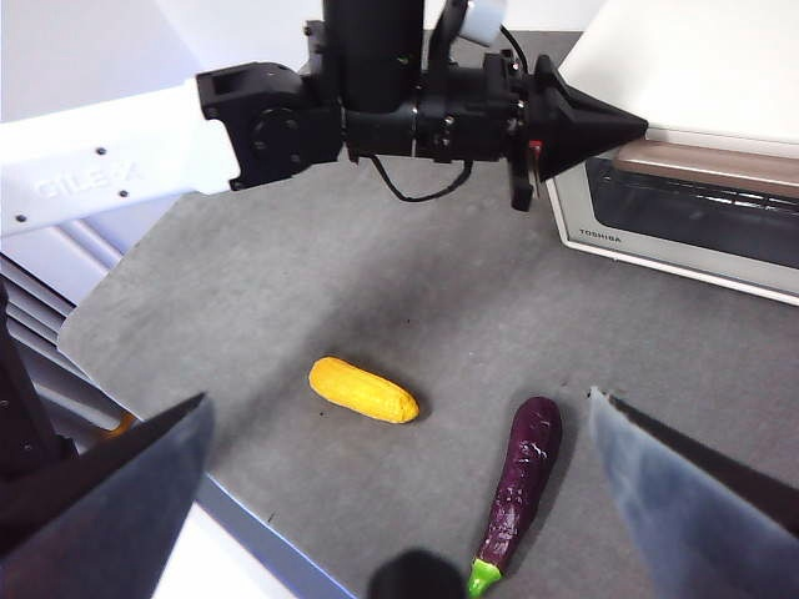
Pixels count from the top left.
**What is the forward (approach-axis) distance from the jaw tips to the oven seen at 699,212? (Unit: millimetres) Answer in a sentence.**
The oven seen at 699,212 lies ahead of the gripper tips, along the gripper axis, by 328 mm.

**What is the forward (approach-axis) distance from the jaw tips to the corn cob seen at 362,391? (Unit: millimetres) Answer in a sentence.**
The corn cob seen at 362,391 lies ahead of the gripper tips, along the gripper axis, by 372 mm.

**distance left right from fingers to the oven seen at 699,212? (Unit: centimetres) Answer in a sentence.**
For the fingers to line up with the oven seen at 699,212, the hand should shift 23.2 cm to the right.

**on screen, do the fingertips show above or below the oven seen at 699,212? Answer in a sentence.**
In the image, the fingertips are below the oven seen at 699,212.

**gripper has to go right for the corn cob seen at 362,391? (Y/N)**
N

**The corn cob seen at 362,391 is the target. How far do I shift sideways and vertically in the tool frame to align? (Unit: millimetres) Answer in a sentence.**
In gripper coordinates, pointing the fingers straight at the corn cob seen at 362,391 calls for a shift of 45 mm to the left and 217 mm down.

